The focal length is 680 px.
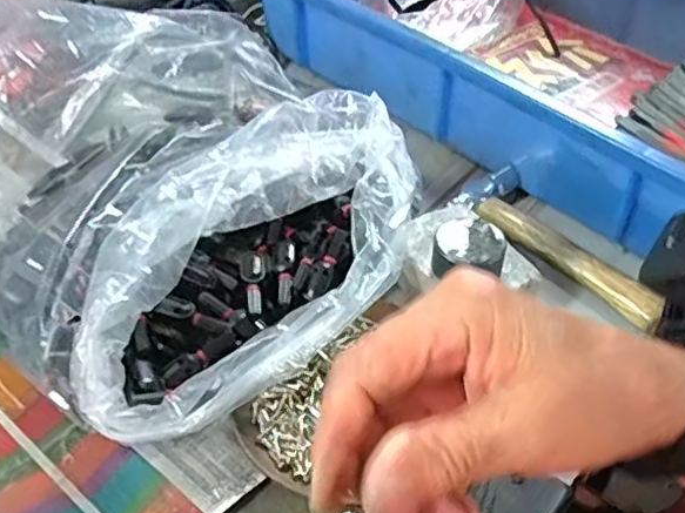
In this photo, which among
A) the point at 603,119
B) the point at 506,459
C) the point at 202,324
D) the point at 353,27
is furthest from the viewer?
the point at 603,119

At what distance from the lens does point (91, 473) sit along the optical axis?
1.009ft

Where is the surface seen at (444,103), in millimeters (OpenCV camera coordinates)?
(73, -105, 473)

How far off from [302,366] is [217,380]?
4.0 cm

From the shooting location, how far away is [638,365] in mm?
200

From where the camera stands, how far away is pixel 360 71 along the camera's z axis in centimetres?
52.6

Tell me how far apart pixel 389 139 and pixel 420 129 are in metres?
0.119

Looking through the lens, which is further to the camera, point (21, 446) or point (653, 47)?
point (653, 47)

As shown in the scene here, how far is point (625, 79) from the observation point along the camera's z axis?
591 millimetres

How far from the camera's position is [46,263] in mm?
366

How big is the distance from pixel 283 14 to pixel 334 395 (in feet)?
1.405

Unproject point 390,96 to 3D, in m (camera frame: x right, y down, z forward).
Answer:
(0.039, -0.120, 0.520)

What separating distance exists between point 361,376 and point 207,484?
134mm

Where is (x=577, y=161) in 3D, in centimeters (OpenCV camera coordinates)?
(14.6, -5.8, 40.9)

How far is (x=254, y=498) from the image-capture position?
0.294m

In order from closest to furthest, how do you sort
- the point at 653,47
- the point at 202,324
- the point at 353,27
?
the point at 202,324, the point at 353,27, the point at 653,47

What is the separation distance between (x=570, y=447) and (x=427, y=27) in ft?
1.654

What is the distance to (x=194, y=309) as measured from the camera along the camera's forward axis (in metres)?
0.352

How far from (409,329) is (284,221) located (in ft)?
0.671

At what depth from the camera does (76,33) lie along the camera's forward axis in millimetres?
416

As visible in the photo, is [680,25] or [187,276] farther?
[680,25]

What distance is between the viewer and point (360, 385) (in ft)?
0.648

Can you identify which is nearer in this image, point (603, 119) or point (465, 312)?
point (465, 312)
